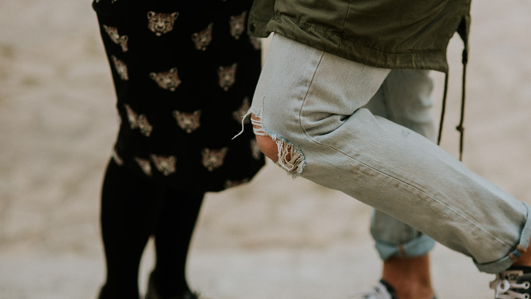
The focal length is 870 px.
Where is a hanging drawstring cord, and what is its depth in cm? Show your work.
Pixel: (465, 61)
Endpoints: (460, 160), (466, 15)
Size in pixels = sqrt((466 - 460)**2 + (160 - 15)**2) = 145 px
Real size ~ 22.7 cm
Depth = focal length * real size / size in pixels = 870 * 22.7 / 145 = 136.2 cm
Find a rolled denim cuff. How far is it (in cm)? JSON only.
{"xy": [514, 252], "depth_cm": 132.4}
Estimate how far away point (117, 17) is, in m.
1.367
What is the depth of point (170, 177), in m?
1.501
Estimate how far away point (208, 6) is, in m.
1.396
